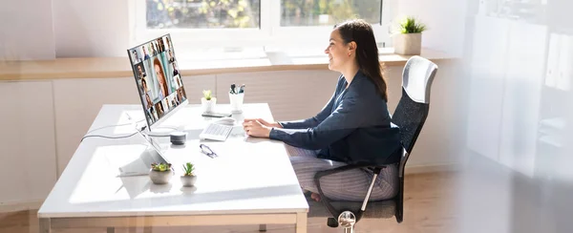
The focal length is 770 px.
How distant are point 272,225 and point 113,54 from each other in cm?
141

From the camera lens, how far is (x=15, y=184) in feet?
8.23

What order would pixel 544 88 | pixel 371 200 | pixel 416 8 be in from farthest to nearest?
pixel 416 8 > pixel 371 200 > pixel 544 88

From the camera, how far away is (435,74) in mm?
2156

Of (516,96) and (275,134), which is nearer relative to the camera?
(516,96)

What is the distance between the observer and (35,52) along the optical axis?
2.68 meters

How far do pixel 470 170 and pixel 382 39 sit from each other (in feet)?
3.94

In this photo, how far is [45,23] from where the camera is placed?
2.78m

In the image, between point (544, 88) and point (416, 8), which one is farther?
point (416, 8)

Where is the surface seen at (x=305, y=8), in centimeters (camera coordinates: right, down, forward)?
(8, -46, 323)

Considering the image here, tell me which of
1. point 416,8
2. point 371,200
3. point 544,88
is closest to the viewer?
point 544,88

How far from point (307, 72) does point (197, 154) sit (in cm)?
91

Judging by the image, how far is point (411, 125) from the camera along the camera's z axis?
2.29 m

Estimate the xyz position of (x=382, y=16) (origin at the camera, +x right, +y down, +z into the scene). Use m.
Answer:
(0.38, -0.40, 3.05)

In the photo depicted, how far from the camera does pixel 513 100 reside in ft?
5.90

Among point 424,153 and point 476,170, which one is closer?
point 476,170

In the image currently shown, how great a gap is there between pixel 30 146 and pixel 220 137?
65 centimetres

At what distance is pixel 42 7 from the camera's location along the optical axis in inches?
108

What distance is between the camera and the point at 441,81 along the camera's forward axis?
80.7 inches

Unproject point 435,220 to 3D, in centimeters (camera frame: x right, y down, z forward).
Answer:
(48, 33, 248)

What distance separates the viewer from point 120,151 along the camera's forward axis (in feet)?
7.12

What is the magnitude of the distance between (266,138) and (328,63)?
57cm

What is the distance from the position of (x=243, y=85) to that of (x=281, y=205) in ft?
3.79
